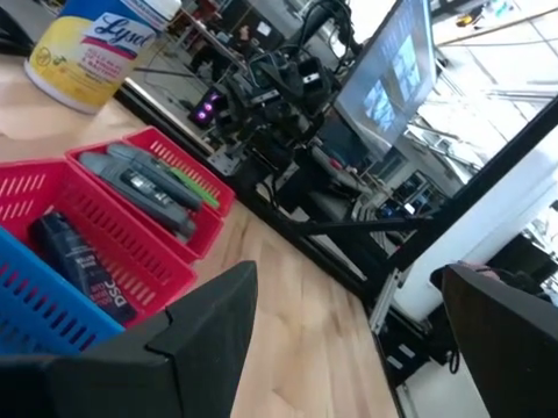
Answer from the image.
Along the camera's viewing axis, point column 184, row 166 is 56 cm out.
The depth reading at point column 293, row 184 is 104 cm.
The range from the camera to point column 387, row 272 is 80 cm.
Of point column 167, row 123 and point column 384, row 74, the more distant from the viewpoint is point column 384, row 74.
